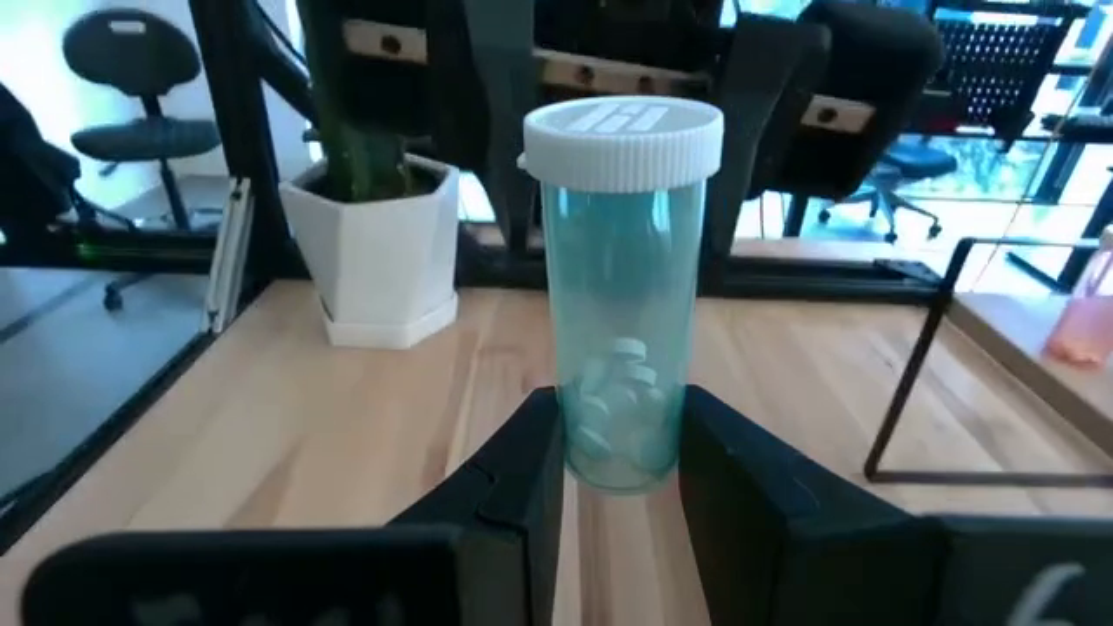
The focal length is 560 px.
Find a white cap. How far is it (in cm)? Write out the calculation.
Position in the image: (623, 153)
Endpoints: (524, 144), (720, 144)
Apparent span = 720 - 524 = 196 px
Real span ≈ 2.7 cm
Depth = focal length · real span / apparent span = 560 · 2.7 / 196 = 7.7 cm
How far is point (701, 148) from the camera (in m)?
0.076
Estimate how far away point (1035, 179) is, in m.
3.389
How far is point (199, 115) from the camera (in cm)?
252.0
